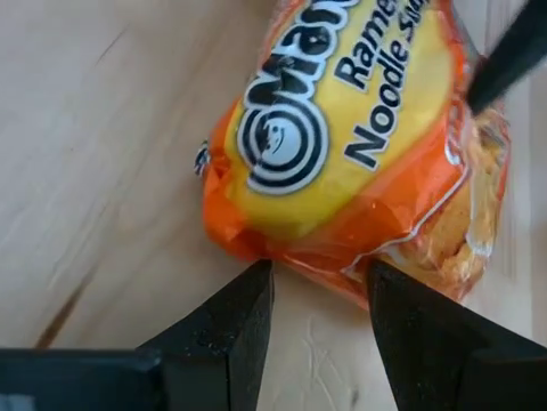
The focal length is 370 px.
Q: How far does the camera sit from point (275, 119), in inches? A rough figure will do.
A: 3in, roughly.
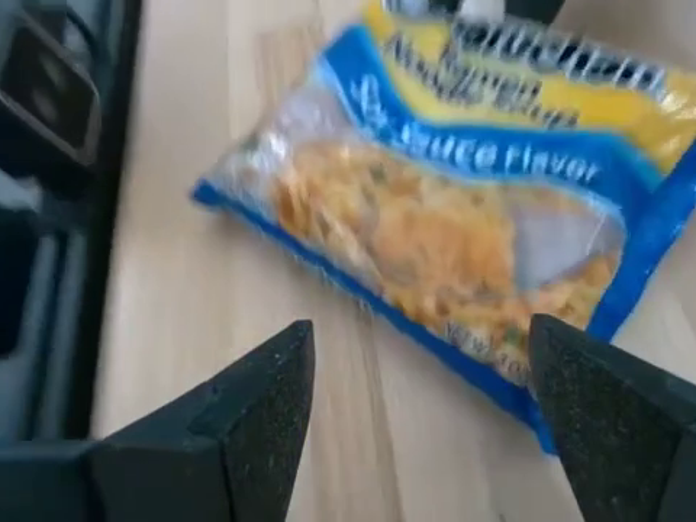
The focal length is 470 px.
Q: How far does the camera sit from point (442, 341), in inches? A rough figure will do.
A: 5in, roughly.
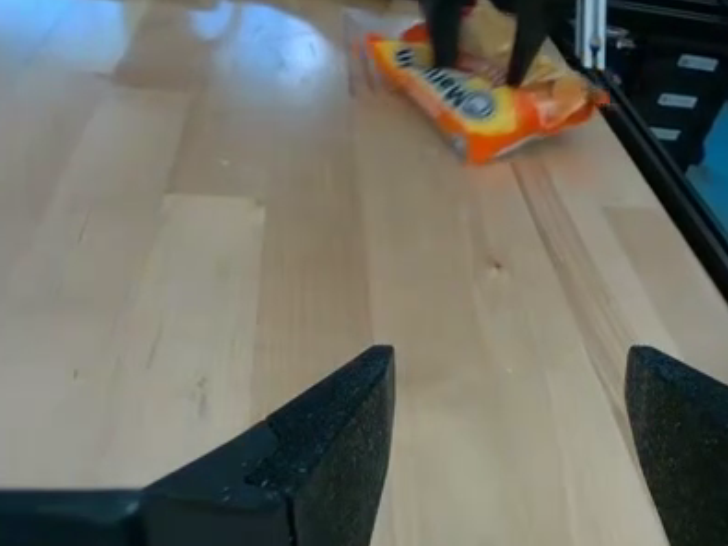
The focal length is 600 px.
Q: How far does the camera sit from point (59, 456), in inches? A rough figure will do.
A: 8in, roughly.
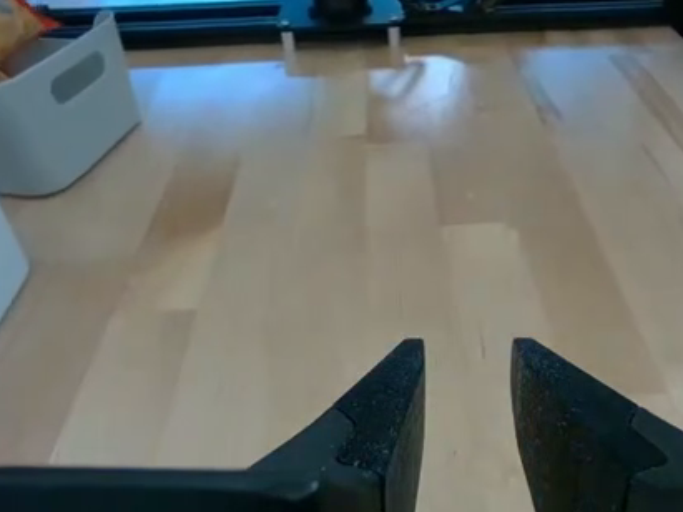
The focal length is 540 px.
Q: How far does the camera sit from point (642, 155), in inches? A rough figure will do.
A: 15in, roughly.
